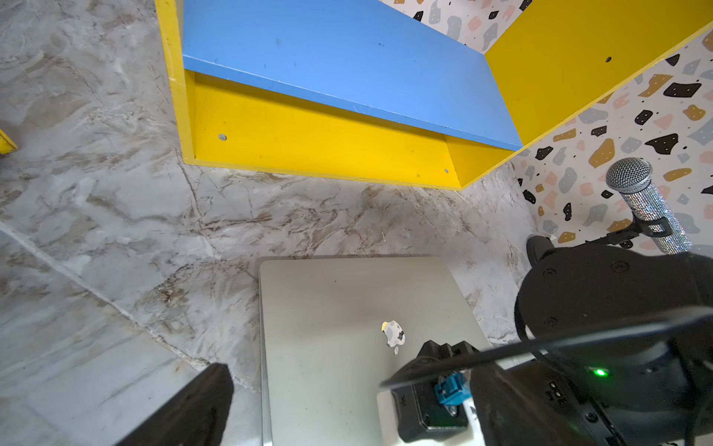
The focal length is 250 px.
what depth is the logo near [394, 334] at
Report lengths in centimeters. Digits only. 35.1
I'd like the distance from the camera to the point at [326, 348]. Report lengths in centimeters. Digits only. 30.5
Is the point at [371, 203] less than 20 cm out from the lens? Nope.
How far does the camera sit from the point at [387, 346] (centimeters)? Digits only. 34.0
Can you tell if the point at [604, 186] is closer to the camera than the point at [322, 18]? Nope.
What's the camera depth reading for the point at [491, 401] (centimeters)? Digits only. 8.1
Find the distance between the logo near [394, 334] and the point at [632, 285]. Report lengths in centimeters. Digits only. 27.3
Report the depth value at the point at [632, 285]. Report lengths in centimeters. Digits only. 11.1
